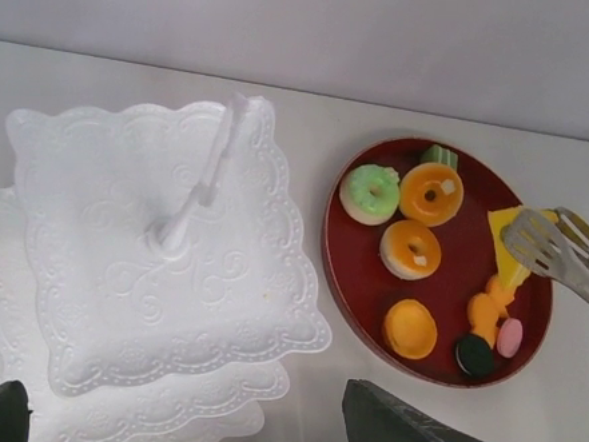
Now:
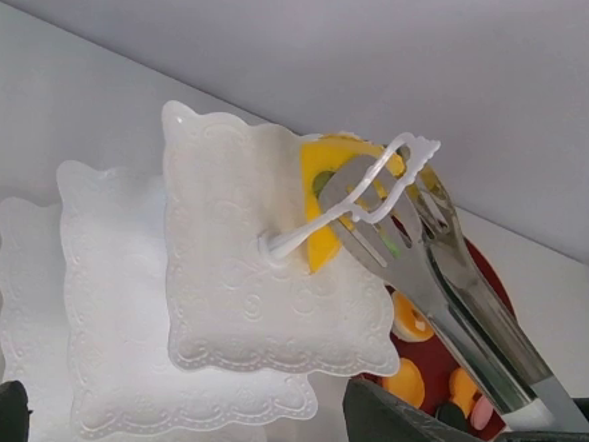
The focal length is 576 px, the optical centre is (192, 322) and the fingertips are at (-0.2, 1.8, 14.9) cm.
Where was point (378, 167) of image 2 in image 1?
[250, 130]
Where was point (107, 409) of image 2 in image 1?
[59, 430]
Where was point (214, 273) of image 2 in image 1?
[100, 283]
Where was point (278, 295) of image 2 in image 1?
[179, 289]
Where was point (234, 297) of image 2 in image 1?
[127, 303]
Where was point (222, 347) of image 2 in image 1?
[118, 362]
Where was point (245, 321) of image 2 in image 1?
[143, 326]
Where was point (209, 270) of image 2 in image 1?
[92, 281]
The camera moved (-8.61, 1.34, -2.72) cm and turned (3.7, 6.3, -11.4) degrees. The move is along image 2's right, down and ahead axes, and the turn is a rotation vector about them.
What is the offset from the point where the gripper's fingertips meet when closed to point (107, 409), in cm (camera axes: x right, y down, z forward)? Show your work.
Same point in image 1: (59, 430)
Lens distortion: small
With the camera's turn undone = (59, 430) rotated by (-3.7, -6.3, 11.4) degrees = (-35, 437)
Disparity in x = -35 - 107 = -142 px
Pixels from centre = -35 - 192 = -227 px
Depth = (focal length × move right - pixels from centre × move ahead) / disparity = (576 × (-8.61) - (-227) × (-2.72)) / (-142) = (-4959.36 - 617.44) / (-142) = -5576.8 / (-142) = 39.3 cm
Right of the camera = (x - centre x) × depth / focal length = (107 - 192) × 39.3 / 576 = -5.8 cm
Down from the camera = (y - centre y) × depth / focal length = (409 - 322) × 39.3 / 576 = 5.9 cm
Offset = (right, down, depth) - fingertips = (-5.8, 5.9, 39.3) - (-0.2, 1.8, 14.9) = (-5.6, 4.1, 24.4) cm
Between the fingers? no
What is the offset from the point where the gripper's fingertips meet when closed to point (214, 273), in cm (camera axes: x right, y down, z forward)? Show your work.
Same point in image 1: (100, 283)
Lens distortion: small
With the camera's turn undone = (100, 283) rotated by (-3.7, -6.3, 11.4) degrees = (41, 295)
Disparity in x = 41 - 214 = -173 px
Pixels from centre = 41 - 192 = -151 px
Depth = (focal length × move right - pixels from centre × move ahead) / disparity = (576 × (-8.61) - (-151) × (-2.72)) / (-173) = (-4959.36 - 410.72) / (-173) = -5370.08 / (-173) = 31.0 cm
Right of the camera = (x - centre x) × depth / focal length = (214 - 192) × 31.0 / 576 = 1.2 cm
Down from the camera = (y - centre y) × depth / focal length = (273 - 322) × 31.0 / 576 = -2.6 cm
Offset = (right, down, depth) - fingertips = (1.2, -2.6, 31.0) - (-0.2, 1.8, 14.9) = (1.4, -4.4, 16.1) cm
Between the fingers? no
